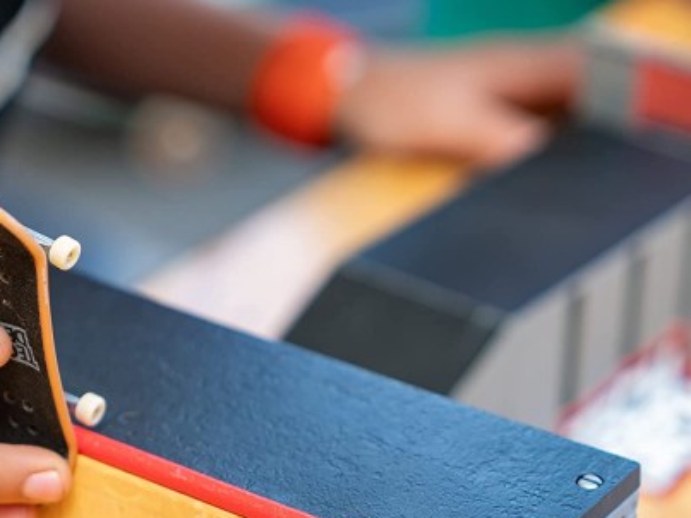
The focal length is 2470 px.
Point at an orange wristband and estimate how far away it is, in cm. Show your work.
Pixel: (304, 79)
Edge pixels: (280, 136), (331, 19)
Size in pixels = sqrt((331 - 280)^2 + (136 - 19)^2) = 128 px
Physical size ≈ 6.0 cm
Depth = focal length * physical size / size in pixels = 2470 * 6.0 / 128 = 115.8 cm
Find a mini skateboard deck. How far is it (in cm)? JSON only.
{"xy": [12, 304], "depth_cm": 67.9}
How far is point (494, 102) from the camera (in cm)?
114.4
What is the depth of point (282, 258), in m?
1.098
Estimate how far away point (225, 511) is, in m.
0.688
